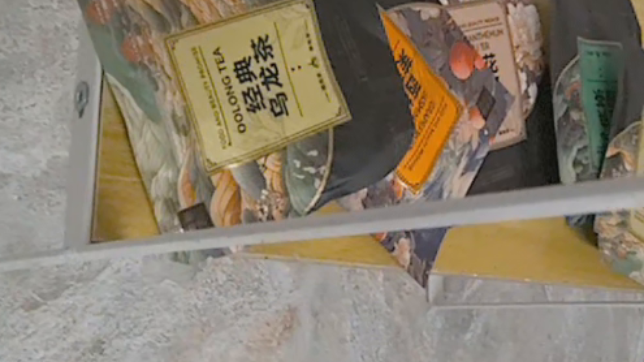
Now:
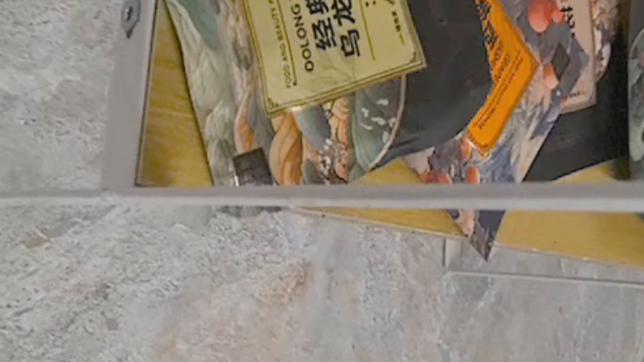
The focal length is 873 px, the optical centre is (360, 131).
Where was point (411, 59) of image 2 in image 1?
[337, 113]
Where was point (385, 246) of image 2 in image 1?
[368, 287]
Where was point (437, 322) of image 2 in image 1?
[425, 355]
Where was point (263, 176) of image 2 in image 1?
[205, 226]
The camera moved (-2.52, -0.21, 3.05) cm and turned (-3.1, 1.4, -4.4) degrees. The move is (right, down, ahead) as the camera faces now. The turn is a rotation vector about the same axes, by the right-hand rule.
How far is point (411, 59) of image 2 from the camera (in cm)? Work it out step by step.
In image 1: (337, 113)
Lens distortion: small
With the camera's turn undone = (337, 113) rotated by (3.1, -1.4, 4.4) degrees = (319, 63)
Parallax in x = 319 − 411 = -92 px
Pixels from centre = 319 − 360 = -41 px
Depth = (focal length × move right − pixels from centre × move ahead) / parallax = (873 × (-2.52) − (-41) × 3.05) / (-92) = (-2199.96 − (-125.05)) / (-92) = -2074.91 / (-92) = 22.6 cm
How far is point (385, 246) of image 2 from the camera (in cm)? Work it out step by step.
In image 1: (368, 287)
Lens distortion: small, but non-square pixels can throw off triangulation
Estimated depth ≈ 44.7 cm
